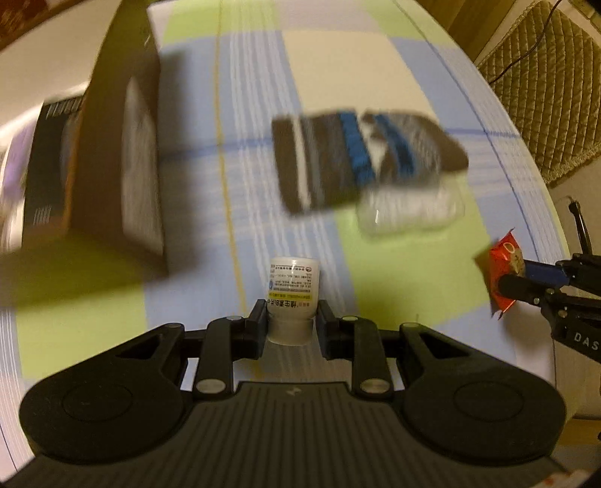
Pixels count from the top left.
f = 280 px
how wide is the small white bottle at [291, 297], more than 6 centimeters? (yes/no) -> no
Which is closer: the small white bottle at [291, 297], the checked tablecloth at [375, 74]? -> small white bottle
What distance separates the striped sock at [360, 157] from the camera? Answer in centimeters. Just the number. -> 17.6
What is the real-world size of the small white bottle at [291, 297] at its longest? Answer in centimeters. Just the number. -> 4.5
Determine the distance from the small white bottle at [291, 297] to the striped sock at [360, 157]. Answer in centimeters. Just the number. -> 10.2
